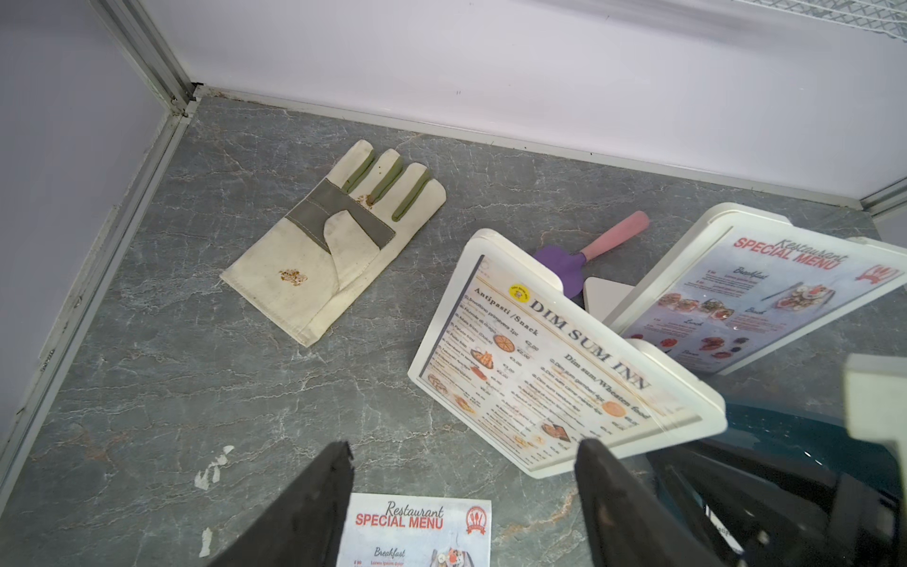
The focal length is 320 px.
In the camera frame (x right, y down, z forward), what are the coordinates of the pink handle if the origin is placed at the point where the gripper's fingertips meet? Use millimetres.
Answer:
(179, -85, 335)
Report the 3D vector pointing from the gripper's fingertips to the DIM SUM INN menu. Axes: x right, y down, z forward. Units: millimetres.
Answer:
(61, 8, 116)
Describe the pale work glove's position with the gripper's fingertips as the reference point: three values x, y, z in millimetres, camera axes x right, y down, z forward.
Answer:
(-147, -88, 287)
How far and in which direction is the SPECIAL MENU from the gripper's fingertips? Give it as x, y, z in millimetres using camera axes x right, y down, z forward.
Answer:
(260, -39, 173)
